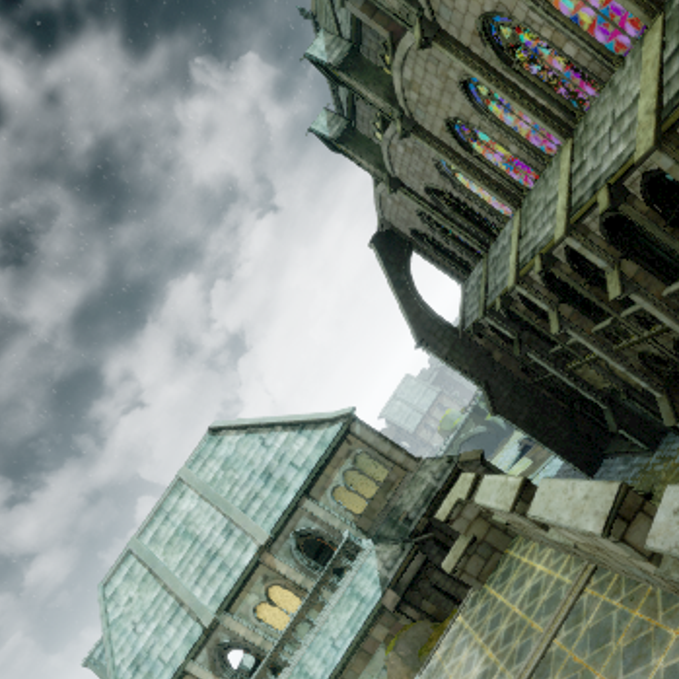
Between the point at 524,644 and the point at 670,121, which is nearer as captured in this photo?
the point at 524,644

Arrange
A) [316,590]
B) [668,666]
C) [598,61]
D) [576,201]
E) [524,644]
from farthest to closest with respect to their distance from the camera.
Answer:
1. [316,590]
2. [576,201]
3. [598,61]
4. [524,644]
5. [668,666]

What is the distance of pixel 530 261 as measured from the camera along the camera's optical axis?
84.9 feet

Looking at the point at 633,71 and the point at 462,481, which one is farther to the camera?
the point at 633,71

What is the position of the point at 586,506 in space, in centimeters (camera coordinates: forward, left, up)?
(707, -302, -204)

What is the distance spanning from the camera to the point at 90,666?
124 ft

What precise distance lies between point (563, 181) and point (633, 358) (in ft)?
30.4

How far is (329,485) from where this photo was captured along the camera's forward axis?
29.8 m

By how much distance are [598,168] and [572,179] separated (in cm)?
217

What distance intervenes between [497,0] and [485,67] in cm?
260

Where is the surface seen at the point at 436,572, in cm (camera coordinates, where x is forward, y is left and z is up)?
(2592, -427, -1032)

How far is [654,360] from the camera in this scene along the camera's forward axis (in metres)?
26.8

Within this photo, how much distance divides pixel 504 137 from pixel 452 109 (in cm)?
251

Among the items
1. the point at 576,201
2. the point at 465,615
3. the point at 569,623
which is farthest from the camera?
the point at 576,201

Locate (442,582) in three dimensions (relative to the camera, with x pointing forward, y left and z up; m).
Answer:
(25.83, -4.53, -10.75)

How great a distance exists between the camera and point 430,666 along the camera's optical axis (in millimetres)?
13607

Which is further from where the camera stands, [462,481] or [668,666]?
[462,481]

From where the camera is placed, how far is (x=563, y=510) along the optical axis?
771cm

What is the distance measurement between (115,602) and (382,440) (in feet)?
52.5

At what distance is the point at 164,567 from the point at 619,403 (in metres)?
25.3

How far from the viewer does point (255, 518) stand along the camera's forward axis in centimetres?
3005

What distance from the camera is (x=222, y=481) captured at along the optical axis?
32.2m

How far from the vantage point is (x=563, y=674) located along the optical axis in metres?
8.29
